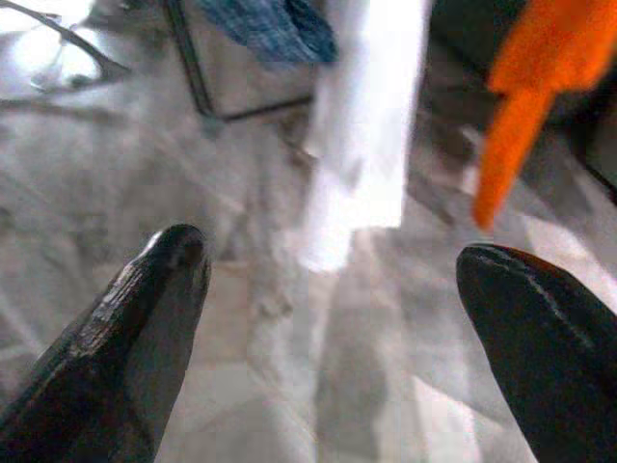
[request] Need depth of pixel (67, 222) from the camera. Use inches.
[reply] 32.6 inches.
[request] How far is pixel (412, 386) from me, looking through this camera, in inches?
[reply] 26.6 inches.
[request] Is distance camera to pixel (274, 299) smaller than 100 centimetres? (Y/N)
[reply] Y.
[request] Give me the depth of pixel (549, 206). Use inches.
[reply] 33.9 inches.
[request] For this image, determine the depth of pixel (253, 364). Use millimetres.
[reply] 696 millimetres.
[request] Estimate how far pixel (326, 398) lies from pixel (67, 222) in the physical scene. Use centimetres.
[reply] 64.0 centimetres.
